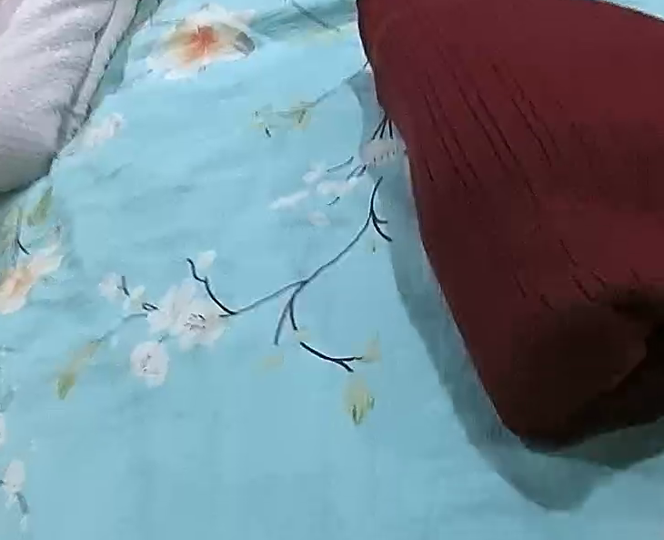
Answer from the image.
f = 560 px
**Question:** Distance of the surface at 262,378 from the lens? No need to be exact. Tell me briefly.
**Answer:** Looks like 20 centimetres.

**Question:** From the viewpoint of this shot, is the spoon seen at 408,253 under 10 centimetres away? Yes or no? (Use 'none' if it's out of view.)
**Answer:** none

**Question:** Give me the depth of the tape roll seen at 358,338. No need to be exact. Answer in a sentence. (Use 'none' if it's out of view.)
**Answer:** none

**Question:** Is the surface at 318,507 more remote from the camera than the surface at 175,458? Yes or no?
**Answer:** no

